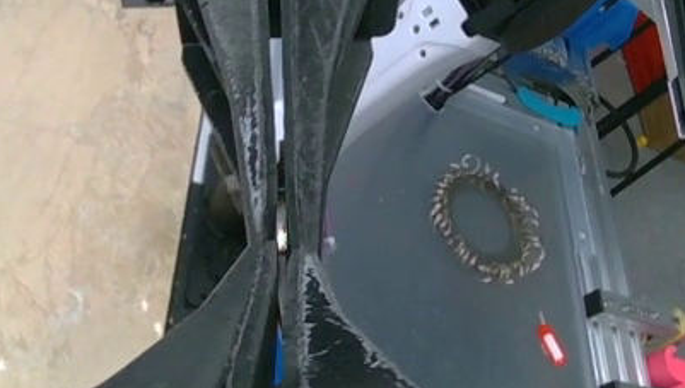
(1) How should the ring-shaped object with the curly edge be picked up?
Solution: Gently, by one side of the ring.
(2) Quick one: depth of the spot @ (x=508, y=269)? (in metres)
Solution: 0.884
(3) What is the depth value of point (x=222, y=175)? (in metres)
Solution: 0.706
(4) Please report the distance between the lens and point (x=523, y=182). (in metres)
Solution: 0.979
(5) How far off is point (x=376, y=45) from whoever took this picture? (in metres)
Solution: 0.544
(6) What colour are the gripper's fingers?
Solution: The gripper's fingers are black or dark grey, with scuffed edges.
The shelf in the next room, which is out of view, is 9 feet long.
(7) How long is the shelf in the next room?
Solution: 9 feet
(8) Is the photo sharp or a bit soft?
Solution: The photo is a bit soft, with fine details blurred.
